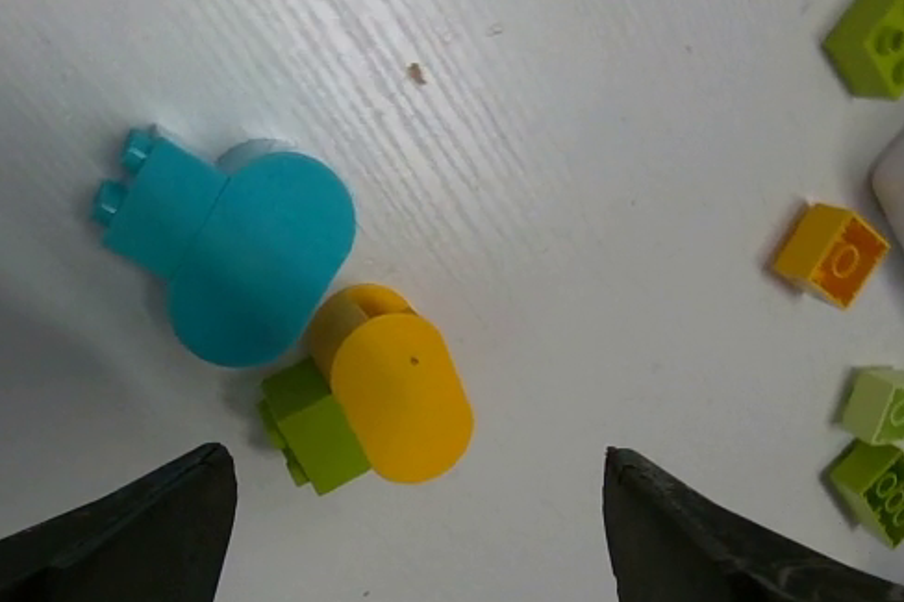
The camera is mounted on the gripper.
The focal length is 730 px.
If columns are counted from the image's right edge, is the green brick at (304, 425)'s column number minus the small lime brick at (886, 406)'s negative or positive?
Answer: positive
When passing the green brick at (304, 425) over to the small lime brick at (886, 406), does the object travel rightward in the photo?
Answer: yes
